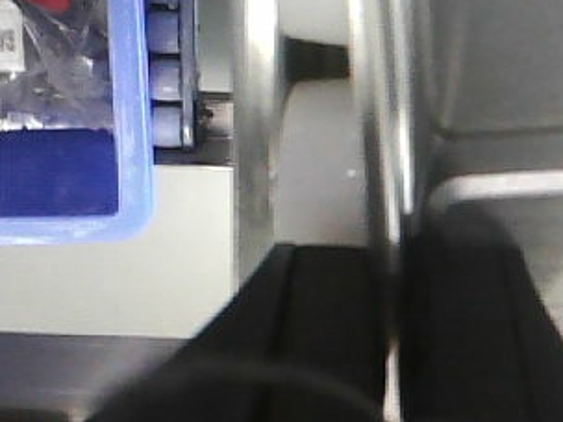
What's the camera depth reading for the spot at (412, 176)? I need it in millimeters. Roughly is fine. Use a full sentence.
The spot at (412, 176) has a depth from the camera of 109mm.

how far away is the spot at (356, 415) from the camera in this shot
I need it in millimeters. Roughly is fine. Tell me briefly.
The spot at (356, 415) is at a depth of 81mm.

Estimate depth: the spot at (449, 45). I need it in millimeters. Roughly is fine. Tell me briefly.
The scene depth at the spot at (449, 45) is 107mm.

